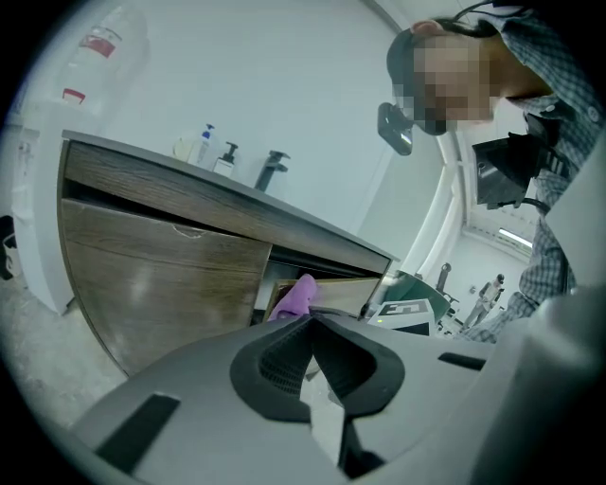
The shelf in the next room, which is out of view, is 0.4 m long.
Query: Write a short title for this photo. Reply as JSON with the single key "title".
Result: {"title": "Gripper View Beside a Washroom-Style Counter"}
Query: Is the spot at pixel (x=240, y=240) at less than 5.3 inches from the camera? Format: JSON
Result: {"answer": false}
Query: distance camera the purple cloth at (x=295, y=297)
In inches, please. Format: JSON
Result: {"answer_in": 7.9}
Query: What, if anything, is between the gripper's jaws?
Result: Nothing that can be clearly seen
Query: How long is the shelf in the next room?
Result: The shelf in the next room is 0.4 m long.
Query: What depth would a depth sensor at the camera report for the spot at pixel (x=437, y=209) in inches? Format: JSON
Result: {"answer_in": 73.7}
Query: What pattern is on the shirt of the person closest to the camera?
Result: The shirt has a checked pattern.
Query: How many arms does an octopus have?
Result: An octopus has eight arms.
